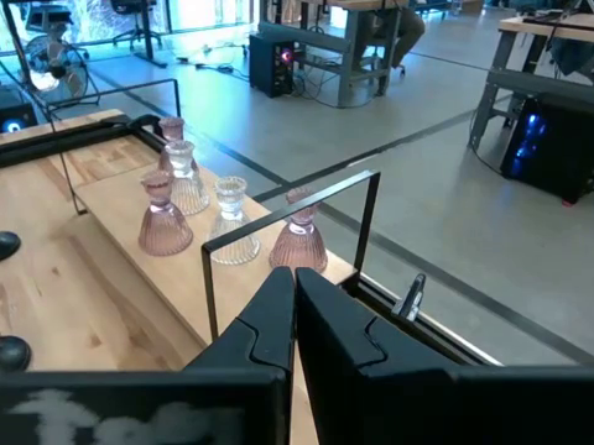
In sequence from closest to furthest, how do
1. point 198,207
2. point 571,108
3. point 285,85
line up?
point 198,207 → point 571,108 → point 285,85

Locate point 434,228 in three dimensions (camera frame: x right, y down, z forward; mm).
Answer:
(748, 30, 2276)

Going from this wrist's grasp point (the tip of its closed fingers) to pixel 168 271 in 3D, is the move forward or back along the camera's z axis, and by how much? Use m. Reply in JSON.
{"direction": "forward", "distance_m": 0.345}

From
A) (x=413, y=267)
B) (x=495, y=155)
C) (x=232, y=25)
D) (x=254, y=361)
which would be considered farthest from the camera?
(x=232, y=25)

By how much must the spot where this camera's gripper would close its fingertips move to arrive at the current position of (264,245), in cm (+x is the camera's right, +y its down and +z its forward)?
(-4.2, 1.0, 38.8)

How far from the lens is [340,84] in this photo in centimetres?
368.5

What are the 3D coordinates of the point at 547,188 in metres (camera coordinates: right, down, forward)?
(1.567, -0.215, 2.664)

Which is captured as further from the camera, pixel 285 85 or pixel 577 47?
pixel 285 85

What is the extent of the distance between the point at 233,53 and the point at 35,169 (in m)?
4.78

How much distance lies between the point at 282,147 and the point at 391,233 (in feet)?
3.92

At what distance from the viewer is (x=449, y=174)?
2.79 m

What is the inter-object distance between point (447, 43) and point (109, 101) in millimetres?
4032

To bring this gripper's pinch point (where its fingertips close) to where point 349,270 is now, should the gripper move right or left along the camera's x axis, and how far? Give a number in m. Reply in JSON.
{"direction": "right", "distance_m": 0.060}

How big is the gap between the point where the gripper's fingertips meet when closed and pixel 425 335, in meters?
0.38

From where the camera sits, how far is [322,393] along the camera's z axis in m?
0.08

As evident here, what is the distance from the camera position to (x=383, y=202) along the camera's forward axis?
8.082ft

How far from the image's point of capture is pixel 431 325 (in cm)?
46.0

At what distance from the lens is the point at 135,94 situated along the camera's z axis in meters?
3.77

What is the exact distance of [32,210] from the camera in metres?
0.61

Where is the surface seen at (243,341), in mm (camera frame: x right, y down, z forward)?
(-9, 20, 66)

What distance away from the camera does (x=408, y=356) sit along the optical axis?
0.06 meters

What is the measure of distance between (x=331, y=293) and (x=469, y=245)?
2.26 m

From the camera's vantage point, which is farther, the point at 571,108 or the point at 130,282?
the point at 571,108

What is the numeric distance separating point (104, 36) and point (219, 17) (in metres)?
1.53

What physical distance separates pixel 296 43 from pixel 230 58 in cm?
143.4

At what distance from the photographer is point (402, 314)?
18.10 inches

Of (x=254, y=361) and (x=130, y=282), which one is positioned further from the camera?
(x=130, y=282)
